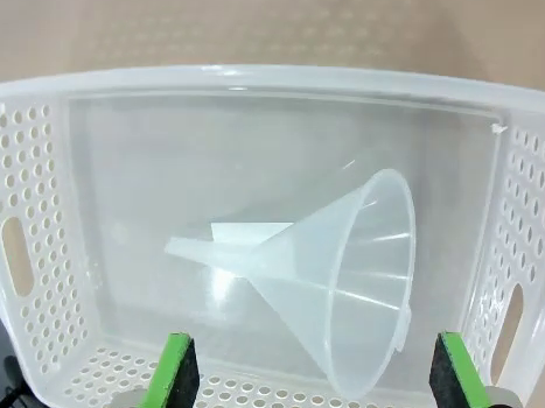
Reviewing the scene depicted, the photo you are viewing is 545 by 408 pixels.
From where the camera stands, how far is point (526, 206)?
0.508ft

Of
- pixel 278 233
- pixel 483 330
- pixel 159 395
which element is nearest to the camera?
pixel 159 395

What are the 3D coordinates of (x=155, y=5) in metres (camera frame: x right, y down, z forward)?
(-0.067, -0.113, 0.216)

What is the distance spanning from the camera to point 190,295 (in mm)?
270

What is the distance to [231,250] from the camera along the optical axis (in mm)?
250

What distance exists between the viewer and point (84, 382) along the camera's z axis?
0.262m

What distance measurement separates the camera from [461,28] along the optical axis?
179 mm

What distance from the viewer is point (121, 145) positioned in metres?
0.249

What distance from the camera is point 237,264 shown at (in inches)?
9.92

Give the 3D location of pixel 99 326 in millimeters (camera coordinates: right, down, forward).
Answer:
(-138, 95, 306)

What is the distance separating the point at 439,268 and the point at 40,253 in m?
0.245

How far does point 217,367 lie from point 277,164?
15.3 cm

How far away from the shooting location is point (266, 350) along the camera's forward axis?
270 mm

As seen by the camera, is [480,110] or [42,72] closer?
[480,110]

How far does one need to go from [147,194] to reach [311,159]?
105 millimetres

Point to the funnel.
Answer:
(334,283)

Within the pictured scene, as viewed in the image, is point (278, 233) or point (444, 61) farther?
point (278, 233)

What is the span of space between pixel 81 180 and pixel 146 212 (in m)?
0.055
